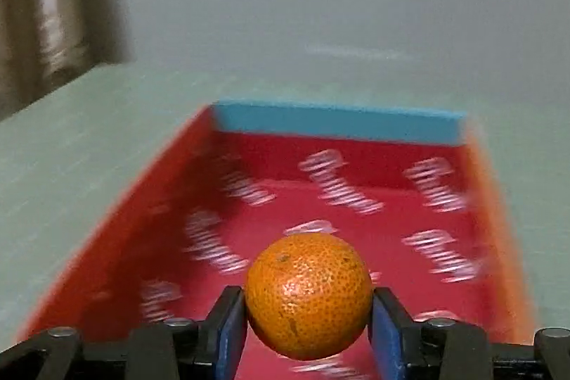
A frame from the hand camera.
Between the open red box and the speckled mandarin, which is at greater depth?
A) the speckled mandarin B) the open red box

B

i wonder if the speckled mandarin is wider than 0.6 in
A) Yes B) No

A

